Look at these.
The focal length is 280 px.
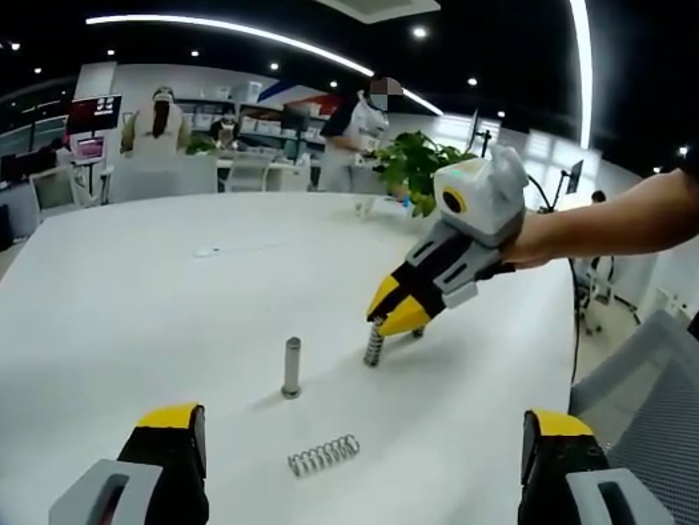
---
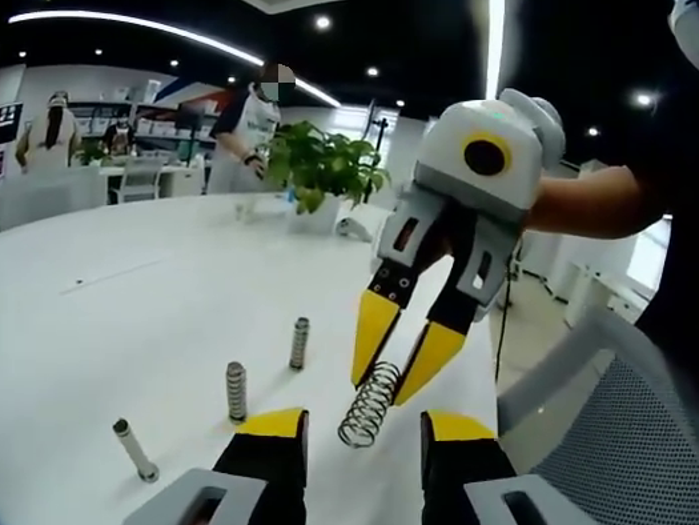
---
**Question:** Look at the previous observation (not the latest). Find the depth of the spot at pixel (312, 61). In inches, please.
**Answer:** approximately 184.8 inches

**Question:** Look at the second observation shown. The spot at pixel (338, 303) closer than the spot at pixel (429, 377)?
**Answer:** no

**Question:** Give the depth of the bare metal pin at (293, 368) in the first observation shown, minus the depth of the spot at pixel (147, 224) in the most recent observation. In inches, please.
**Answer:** -16.4 inches

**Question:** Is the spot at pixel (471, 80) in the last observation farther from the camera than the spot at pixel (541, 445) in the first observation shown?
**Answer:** yes

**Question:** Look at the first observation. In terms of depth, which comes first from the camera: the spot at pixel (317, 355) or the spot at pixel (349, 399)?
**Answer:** the spot at pixel (349, 399)

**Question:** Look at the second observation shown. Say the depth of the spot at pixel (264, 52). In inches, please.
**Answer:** approximately 147.8 inches

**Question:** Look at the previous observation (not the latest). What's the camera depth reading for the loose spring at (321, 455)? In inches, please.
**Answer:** approximately 6.6 inches

